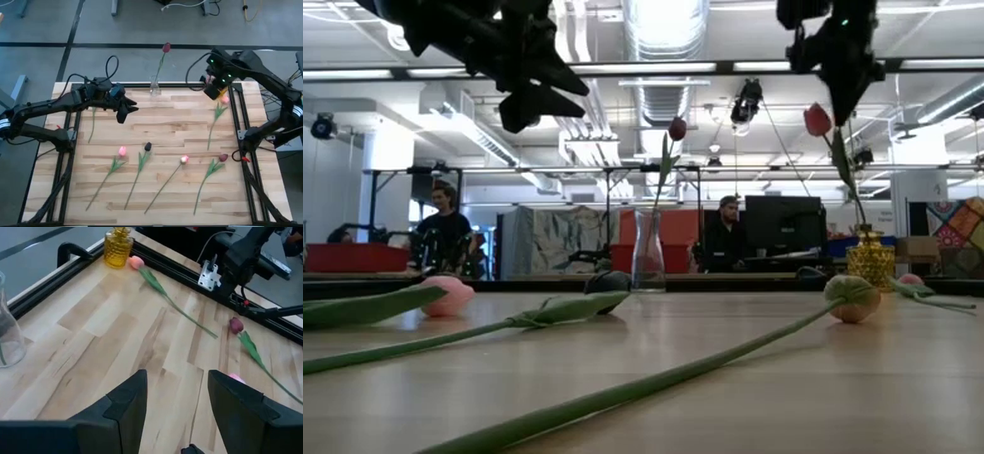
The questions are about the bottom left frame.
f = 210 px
The spot at x=263, y=284 sits deeper in the scene than the spot at x=235, y=332, by 97.1 inches.
From the lens, the spot at x=245, y=399 is about 2.8 inches away.
The spot at x=45, y=373 is at a depth of 12.9 inches.
Along the camera's viewing axis, the spot at x=135, y=254 is 24.2 inches out.
distance from the spot at x=135, y=254 to the spot at x=287, y=283 is roughly 147.0 inches
